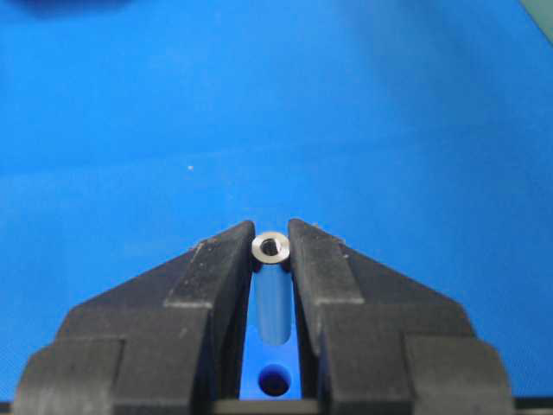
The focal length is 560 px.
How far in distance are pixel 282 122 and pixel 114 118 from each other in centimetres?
11.3

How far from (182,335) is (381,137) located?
295 mm

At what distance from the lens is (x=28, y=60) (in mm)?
420

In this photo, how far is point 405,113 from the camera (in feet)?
1.223

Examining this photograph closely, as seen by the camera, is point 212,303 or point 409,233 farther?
point 409,233

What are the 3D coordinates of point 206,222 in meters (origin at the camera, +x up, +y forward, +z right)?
(-0.004, 0.329, -0.039)

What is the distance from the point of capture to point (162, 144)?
0.364m

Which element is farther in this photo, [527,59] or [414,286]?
[527,59]

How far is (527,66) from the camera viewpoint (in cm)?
38.8

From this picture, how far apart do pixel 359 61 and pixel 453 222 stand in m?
0.147

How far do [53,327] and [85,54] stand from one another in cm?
22.1

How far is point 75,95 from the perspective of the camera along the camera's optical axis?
394 millimetres

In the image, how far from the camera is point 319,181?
13.53 inches

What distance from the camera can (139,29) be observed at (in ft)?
1.424

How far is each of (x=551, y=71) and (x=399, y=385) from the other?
0.371 metres

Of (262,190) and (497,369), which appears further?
(262,190)

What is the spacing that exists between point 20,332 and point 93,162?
0.379ft

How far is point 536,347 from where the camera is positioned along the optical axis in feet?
0.914

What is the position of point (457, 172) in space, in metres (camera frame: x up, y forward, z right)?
(0.026, 0.343, 0.113)

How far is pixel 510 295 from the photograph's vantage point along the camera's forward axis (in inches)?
11.61

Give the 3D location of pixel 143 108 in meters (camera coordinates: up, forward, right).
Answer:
(0.073, 0.383, -0.088)
